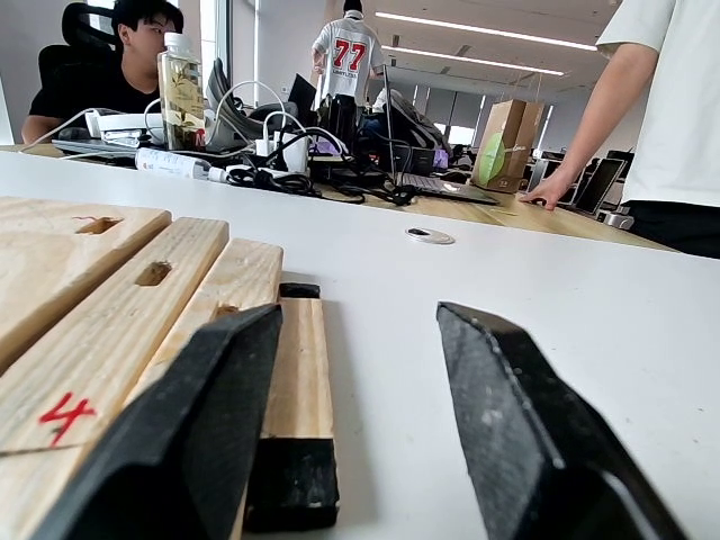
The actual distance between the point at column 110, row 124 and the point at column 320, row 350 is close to 779 millimeters.
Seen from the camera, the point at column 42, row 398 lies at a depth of 90 millimeters.
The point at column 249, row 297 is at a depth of 157 millimeters.
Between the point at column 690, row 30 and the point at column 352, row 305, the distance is 940 millimeters.
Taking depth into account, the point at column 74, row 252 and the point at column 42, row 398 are 106 millimeters apart.
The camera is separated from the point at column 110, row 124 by 663 millimeters.
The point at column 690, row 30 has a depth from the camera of 645 millimeters.
